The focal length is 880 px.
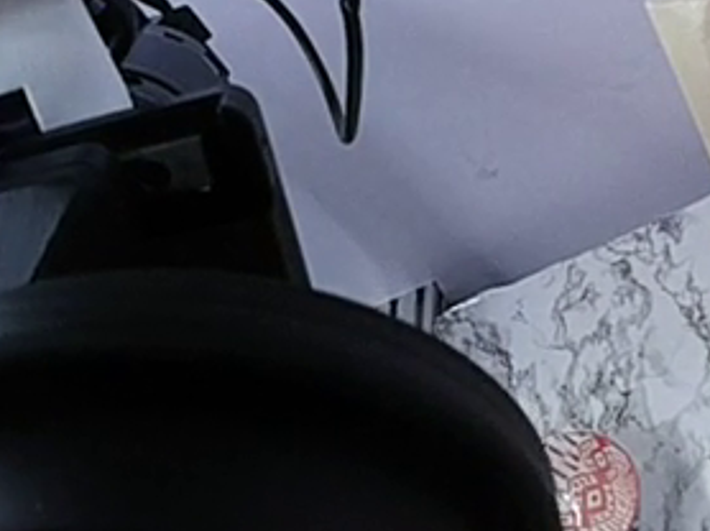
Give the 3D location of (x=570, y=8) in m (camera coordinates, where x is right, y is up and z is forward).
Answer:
(0.179, 0.203, 0.679)

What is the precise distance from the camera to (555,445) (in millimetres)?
539

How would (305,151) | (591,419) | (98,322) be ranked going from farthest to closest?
1. (305,151)
2. (591,419)
3. (98,322)

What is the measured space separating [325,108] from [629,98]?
0.26 meters

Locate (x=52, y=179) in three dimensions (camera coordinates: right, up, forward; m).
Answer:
(-0.050, 0.014, 0.139)

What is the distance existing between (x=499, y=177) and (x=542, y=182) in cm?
4.0

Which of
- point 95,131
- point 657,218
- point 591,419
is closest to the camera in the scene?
point 95,131

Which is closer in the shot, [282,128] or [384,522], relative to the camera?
[384,522]

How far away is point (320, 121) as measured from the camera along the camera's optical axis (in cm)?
75.8

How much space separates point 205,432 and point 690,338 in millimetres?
590

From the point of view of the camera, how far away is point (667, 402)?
1.883 ft

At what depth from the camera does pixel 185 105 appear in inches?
6.06

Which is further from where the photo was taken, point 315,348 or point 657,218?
point 657,218

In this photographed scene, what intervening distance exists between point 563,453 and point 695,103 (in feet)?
0.74

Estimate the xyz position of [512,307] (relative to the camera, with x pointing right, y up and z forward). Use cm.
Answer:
(13.6, -3.6, 75.4)

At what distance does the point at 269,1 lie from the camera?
69.6 centimetres

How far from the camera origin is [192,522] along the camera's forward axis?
0.07 metres

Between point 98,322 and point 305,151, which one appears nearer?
point 98,322

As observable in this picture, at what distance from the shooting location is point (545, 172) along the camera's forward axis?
76.7 cm

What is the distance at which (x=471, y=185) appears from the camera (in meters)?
0.78

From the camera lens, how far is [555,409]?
63.0cm

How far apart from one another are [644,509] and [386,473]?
1.623 ft
